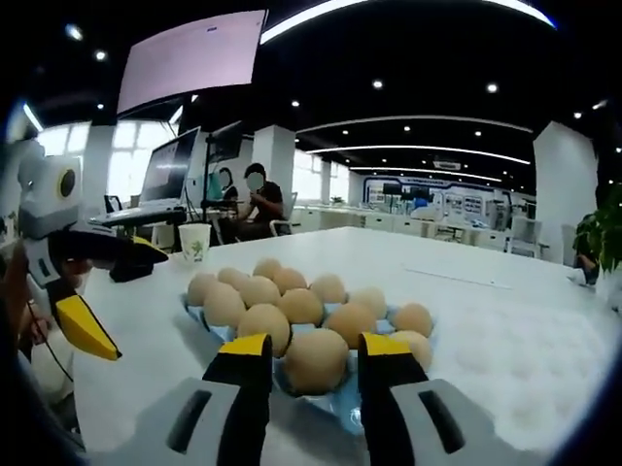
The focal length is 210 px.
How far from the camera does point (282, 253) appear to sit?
1.697ft

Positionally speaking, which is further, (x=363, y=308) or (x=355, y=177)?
(x=355, y=177)

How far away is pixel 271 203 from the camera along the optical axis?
2071 millimetres

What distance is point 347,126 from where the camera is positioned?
432.6 centimetres

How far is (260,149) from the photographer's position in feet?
13.803

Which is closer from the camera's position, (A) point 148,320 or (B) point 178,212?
(A) point 148,320

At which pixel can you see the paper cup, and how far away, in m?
(194, 241), 0.352 m

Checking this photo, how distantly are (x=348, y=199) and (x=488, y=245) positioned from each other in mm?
4234

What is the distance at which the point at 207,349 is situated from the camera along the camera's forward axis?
157mm

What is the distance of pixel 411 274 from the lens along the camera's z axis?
0.405m

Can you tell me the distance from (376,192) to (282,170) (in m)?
2.750

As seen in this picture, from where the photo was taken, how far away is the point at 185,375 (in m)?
0.116

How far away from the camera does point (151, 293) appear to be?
0.765 ft

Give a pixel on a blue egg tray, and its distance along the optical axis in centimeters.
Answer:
(199, 314), 15.8 centimeters

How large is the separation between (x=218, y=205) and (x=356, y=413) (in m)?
1.842

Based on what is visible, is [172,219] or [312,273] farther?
[172,219]

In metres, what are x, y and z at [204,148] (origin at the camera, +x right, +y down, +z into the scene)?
(-2.591, -2.196, 3.996)

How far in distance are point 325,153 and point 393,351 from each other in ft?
19.454

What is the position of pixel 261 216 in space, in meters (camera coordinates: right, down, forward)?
(-0.552, -0.252, 2.111)
